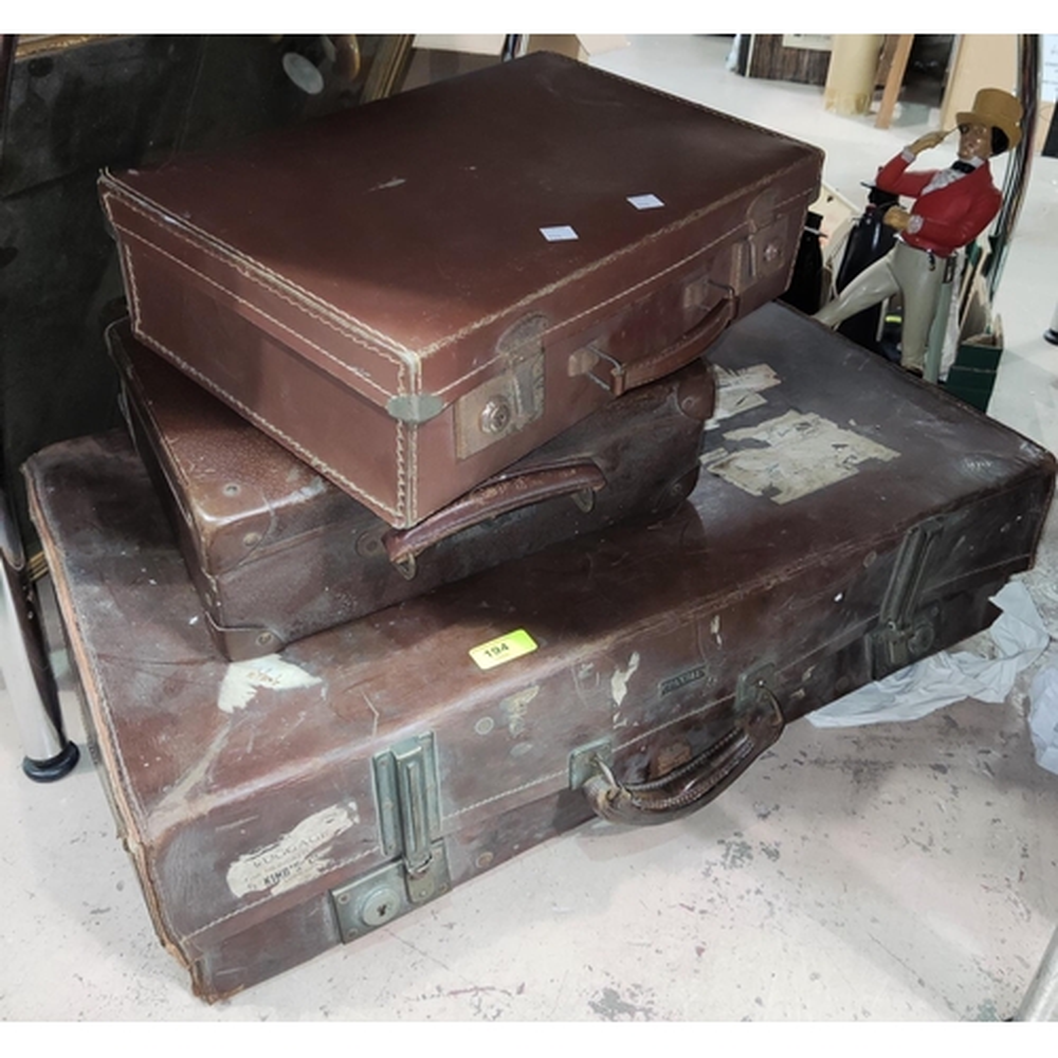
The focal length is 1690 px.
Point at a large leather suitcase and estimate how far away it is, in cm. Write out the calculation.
Pixel: (527, 654)
Opposite edges: (113, 798), (1052, 477)
Size in pixels = sqrt((1052 - 113)^2 + (798 - 477)^2) = 992 px
Physical size: about 64.3 cm
Distance = focal length * physical size / size in pixels = 1690 * 64.3 / 992 = 109.5 cm
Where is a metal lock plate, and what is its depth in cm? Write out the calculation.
Pixel: (398, 841)
Opposite edges: (377, 927), (428, 733)
Size in pixels = sqrt((428 - 377)^2 + (927 - 733)^2) = 201 px
Physical size: about 12.5 cm
Distance = focal length * physical size / size in pixels = 1690 * 12.5 / 201 = 105.1 cm
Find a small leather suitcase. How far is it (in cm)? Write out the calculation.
Pixel: (455, 269)
Opposite edges: (138, 326), (811, 199)
Size in pixels = sqrt((811 - 138)^2 + (326 - 199)^2) = 685 px
Physical size: about 41.8 cm
Distance = focal length * physical size / size in pixels = 1690 * 41.8 / 685 = 103.1 cm
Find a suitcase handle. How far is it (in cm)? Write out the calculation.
Pixel: (494, 506)
Opposite edges: (386, 549), (597, 468)
Size in pixels = sqrt((597 - 386)^2 + (549 - 468)^2) = 226 px
Physical size: about 13.7 cm
Distance = focal length * physical size / size in pixels = 1690 * 13.7 / 226 = 102.4 cm
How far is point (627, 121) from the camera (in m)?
1.174
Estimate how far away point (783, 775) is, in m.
1.225
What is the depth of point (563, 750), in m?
1.086
